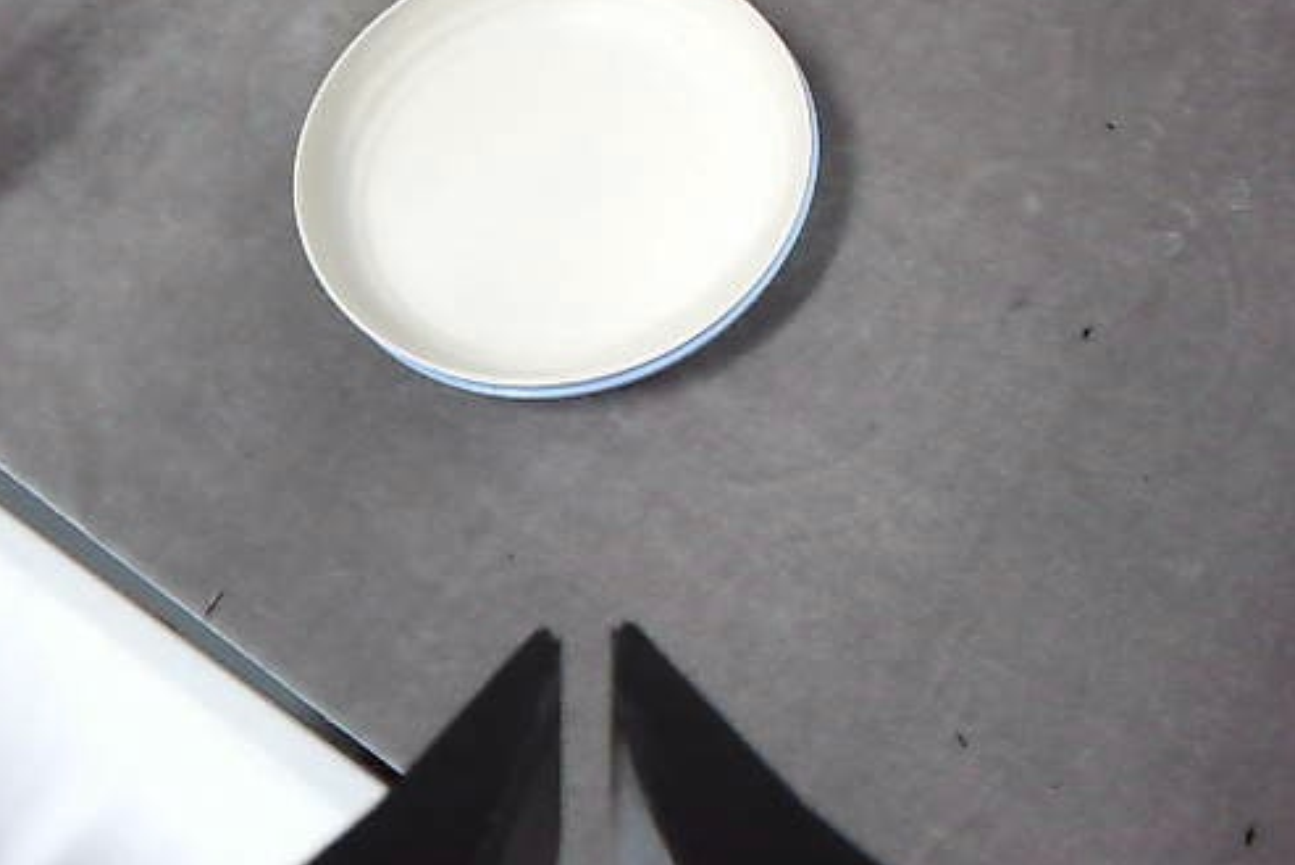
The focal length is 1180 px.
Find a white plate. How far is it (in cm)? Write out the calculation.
Location: (552, 159)
Edge pixels: (295, 170), (818, 170)
Apparent size = 818 − 295 = 523 px
True size ≈ 21.0 cm
Distance from the camera = focal length × true size ÷ apparent size = 1180 × 21.0 ÷ 523 = 47.4 cm
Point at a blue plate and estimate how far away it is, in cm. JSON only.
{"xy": [770, 272], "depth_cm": 42.8}
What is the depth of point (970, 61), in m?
0.468
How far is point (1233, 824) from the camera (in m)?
0.344
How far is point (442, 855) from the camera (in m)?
0.080
